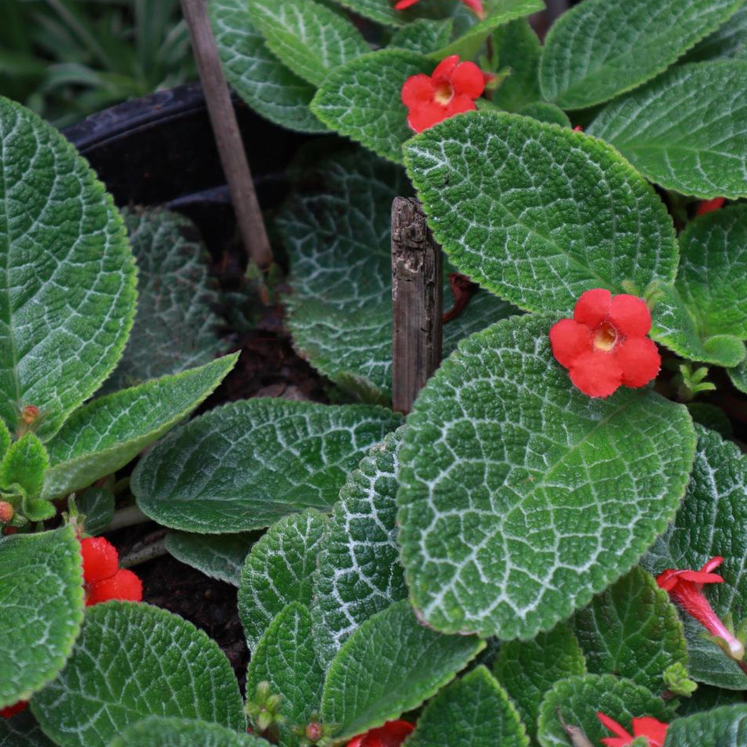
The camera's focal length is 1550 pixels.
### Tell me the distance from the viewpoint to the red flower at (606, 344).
40.8 centimeters

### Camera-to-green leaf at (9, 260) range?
44.5 centimeters

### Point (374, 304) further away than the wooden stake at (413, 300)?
yes

